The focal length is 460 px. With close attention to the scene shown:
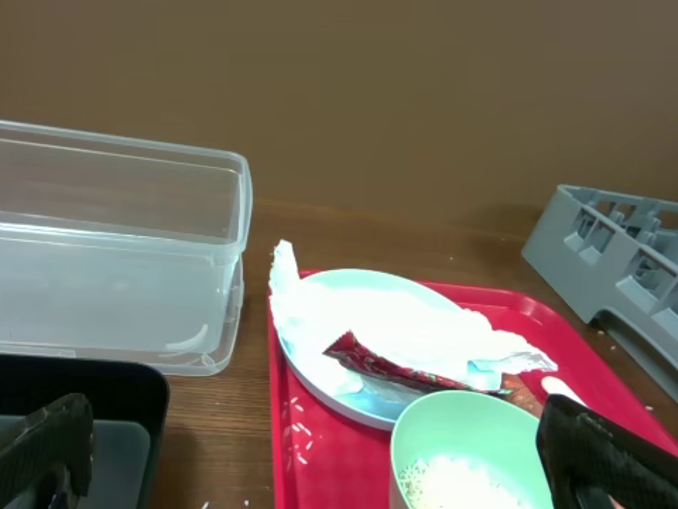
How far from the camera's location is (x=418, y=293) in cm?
43.9

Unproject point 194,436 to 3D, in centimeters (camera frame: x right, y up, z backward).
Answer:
(-8.9, -11.2, -27.7)

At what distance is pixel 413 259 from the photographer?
0.55m

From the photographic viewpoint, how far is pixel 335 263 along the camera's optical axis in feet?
1.63

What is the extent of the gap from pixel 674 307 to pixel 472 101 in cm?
31.9

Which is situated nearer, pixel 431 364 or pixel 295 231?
pixel 431 364

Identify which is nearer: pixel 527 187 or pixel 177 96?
pixel 177 96

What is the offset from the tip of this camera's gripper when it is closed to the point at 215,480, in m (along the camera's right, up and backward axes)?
(-0.066, -0.094, -0.161)

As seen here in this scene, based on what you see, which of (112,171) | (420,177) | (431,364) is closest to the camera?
(431,364)

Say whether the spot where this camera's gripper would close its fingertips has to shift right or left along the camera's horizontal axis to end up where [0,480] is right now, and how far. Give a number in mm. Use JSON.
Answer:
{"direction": "left", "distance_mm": 46}

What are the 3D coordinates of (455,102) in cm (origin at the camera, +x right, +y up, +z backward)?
(14.5, 19.0, -58.1)

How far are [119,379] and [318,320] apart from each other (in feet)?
0.54

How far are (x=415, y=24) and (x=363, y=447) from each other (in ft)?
1.51

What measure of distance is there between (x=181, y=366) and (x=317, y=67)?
38.2 cm

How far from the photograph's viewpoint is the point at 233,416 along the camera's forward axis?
0.30 meters

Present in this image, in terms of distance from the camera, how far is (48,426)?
7.7 cm

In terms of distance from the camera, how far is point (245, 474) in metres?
0.26

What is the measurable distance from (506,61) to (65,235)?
52.5 centimetres

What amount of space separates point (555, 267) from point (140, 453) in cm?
49.1

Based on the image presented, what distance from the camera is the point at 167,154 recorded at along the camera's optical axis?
1.341ft

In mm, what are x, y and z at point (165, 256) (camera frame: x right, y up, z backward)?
(-104, -1, -272)

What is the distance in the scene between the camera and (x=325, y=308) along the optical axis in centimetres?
40.3

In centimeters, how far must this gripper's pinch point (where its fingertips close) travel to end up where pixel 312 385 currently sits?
22.0

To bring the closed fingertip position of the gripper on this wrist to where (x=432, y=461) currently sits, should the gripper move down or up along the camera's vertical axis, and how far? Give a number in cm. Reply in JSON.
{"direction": "down", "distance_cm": 9.3}

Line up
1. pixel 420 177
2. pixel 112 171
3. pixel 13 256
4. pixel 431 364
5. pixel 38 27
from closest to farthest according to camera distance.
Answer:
pixel 13 256 → pixel 431 364 → pixel 112 171 → pixel 38 27 → pixel 420 177

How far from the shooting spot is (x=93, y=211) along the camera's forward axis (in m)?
0.42

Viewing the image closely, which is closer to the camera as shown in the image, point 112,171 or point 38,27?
point 112,171
